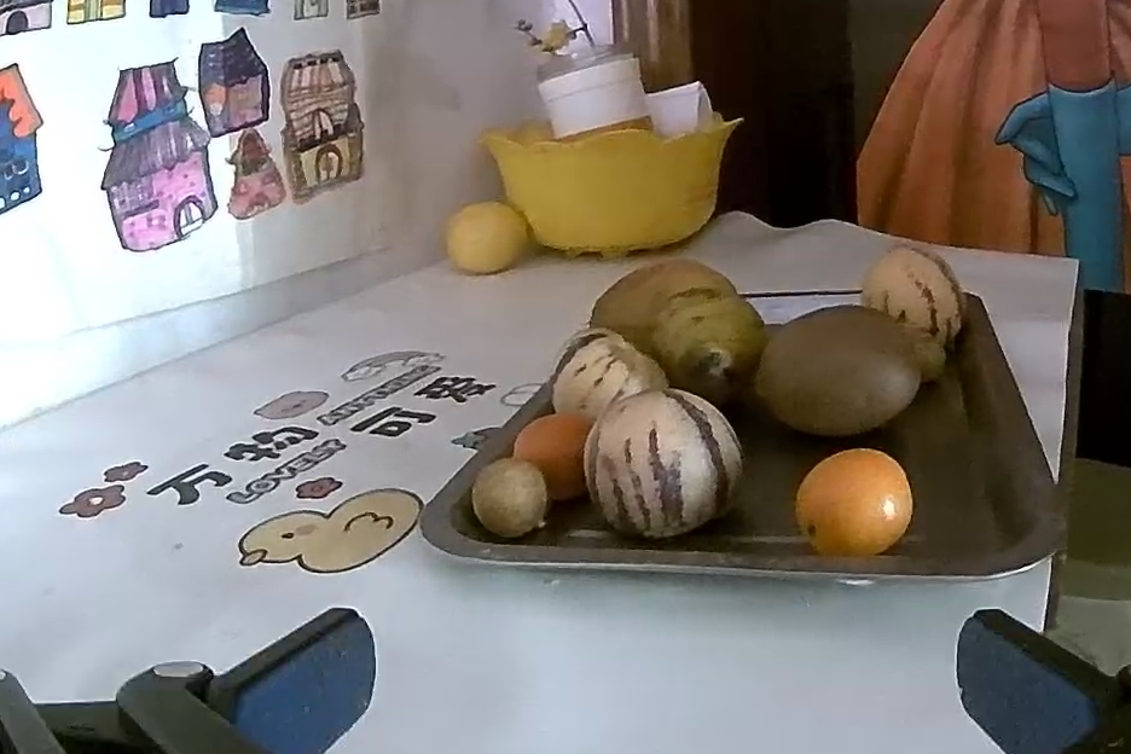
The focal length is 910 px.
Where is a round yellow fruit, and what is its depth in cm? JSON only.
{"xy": [487, 237], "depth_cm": 68.4}
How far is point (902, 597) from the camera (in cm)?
25.8
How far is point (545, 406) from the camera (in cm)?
39.1
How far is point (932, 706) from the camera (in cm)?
21.3
